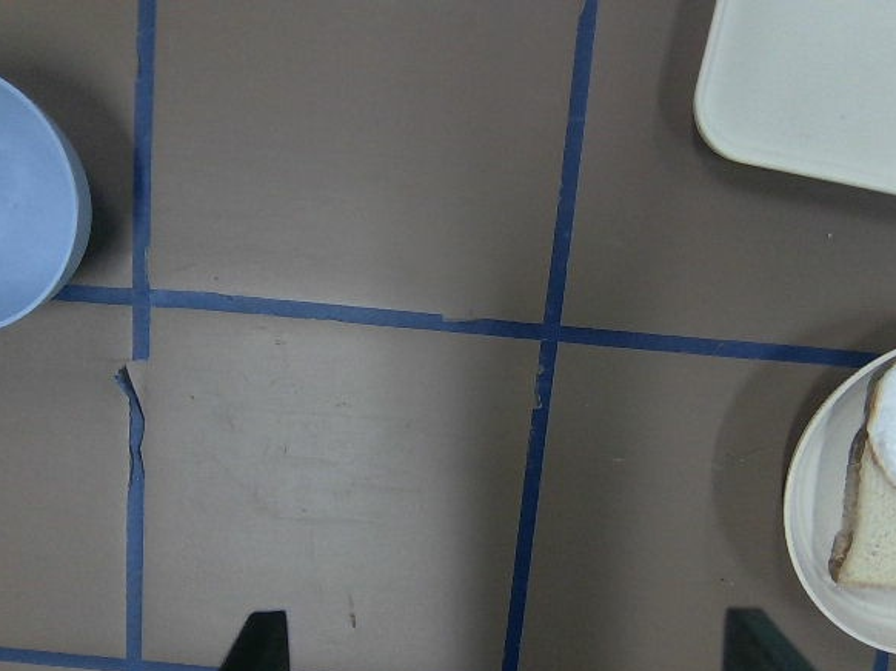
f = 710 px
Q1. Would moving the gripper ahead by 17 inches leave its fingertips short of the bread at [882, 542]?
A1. nope

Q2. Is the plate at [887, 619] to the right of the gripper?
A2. yep

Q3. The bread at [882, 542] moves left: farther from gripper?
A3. nope

